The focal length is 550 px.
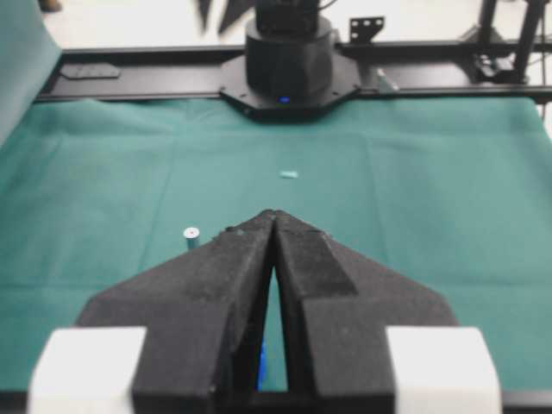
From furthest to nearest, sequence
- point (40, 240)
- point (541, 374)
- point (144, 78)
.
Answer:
point (144, 78), point (40, 240), point (541, 374)

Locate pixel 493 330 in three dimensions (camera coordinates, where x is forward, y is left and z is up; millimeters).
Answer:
(468, -195, -109)

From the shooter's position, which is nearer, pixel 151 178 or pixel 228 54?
pixel 151 178

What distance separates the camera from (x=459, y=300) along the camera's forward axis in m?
0.493

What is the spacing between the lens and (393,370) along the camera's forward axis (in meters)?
0.053

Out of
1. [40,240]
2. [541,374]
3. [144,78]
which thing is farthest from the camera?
[144,78]

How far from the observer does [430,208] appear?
0.591 metres

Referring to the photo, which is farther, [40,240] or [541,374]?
[40,240]

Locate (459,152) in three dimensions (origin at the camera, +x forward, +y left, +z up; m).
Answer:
(0.668, -0.236, 0.062)

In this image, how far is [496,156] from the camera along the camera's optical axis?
659 mm

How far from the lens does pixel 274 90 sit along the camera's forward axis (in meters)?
0.746

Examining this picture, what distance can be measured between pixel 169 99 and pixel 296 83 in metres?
0.185

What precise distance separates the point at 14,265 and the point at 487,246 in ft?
1.549

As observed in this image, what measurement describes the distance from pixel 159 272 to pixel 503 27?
1026 millimetres

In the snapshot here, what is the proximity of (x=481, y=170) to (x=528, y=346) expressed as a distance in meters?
0.245

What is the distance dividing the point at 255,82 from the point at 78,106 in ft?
0.819

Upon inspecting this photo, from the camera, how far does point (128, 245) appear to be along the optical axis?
0.563 m

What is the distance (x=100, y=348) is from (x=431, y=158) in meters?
0.647

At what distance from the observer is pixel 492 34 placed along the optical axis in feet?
2.894

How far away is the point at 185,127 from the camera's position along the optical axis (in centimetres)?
73.2

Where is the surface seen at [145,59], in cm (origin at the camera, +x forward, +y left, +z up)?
(88.4, 19.5, 23.3)

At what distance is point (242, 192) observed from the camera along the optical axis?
62.2cm

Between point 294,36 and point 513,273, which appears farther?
point 294,36
